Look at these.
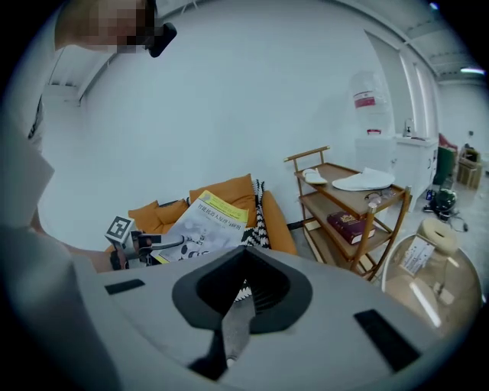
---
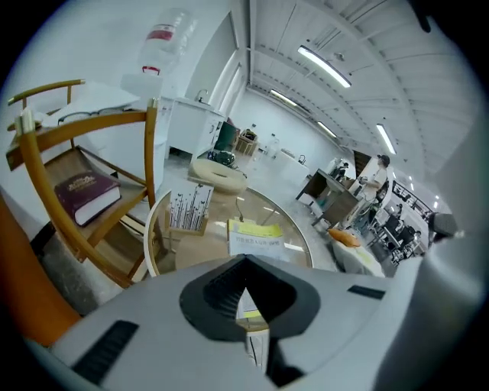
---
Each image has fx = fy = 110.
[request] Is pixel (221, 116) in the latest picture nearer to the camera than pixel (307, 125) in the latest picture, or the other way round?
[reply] Pixel (221, 116) in the latest picture is closer.
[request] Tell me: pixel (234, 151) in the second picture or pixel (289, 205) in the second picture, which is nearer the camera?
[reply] Pixel (289, 205) in the second picture.
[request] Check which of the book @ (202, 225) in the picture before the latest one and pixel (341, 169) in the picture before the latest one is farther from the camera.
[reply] Pixel (341, 169) in the picture before the latest one, it's more distant.
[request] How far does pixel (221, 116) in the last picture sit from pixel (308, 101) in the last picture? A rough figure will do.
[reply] I get 464 cm.
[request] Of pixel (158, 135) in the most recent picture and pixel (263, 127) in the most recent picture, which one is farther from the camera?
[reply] Pixel (263, 127) in the most recent picture.
